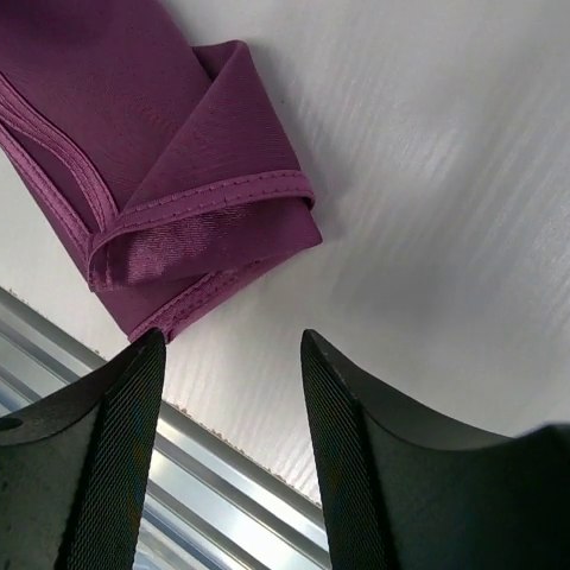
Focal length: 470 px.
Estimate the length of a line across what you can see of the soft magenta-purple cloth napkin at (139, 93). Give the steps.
Real size ≈ 8.2 cm
Edges: (22, 178), (207, 46)
Apparent size = √((207 − 22)² + (178 − 46)²) = 227 px
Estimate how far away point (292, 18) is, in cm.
13.7
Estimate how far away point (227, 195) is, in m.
0.130
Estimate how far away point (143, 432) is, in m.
0.115
